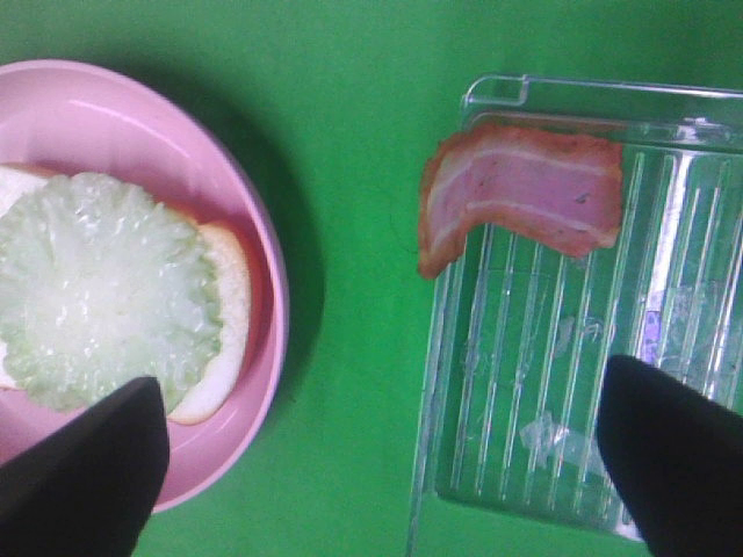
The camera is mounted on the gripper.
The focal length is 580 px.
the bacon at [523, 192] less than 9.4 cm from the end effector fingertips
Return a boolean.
False
